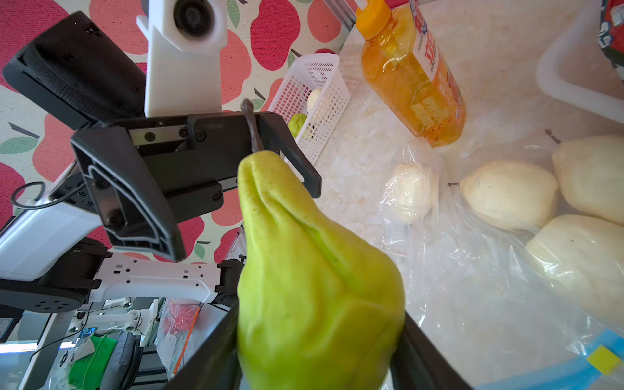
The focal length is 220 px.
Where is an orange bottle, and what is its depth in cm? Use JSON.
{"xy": [411, 73], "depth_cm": 25.8}
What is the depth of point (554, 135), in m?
0.26
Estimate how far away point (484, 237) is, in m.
0.28
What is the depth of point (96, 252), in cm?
35.6
